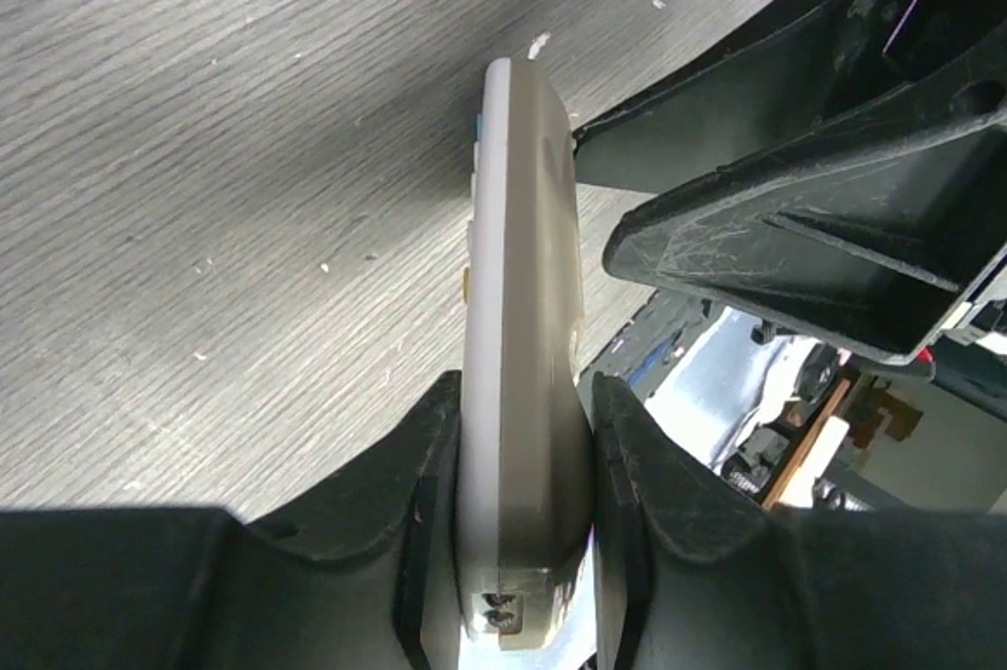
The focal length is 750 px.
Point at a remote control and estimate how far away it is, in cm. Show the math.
Position in the image: (519, 249)
Opposite edges: (466, 350), (575, 354)
Apparent span = √((575 − 466)² + (354 − 350)²) = 109 px
Physical span ≈ 1.8 cm
Depth = focal length × physical span ÷ apparent span = 750 × 1.8 ÷ 109 = 12.4 cm
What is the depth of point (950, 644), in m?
0.031
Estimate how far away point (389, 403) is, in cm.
23.5
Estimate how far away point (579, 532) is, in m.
0.107
